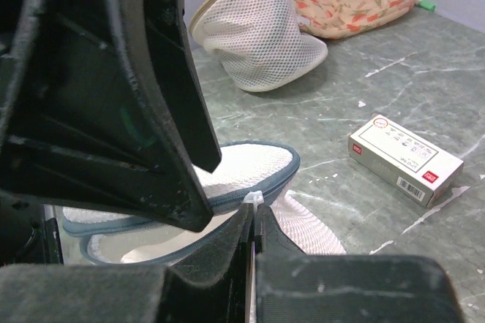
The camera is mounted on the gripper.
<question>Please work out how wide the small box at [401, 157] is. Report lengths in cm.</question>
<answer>roughly 6.2 cm</answer>
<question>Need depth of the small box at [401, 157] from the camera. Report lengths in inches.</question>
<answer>roughly 13.6 in</answer>
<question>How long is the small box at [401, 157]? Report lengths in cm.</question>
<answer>roughly 11.4 cm</answer>
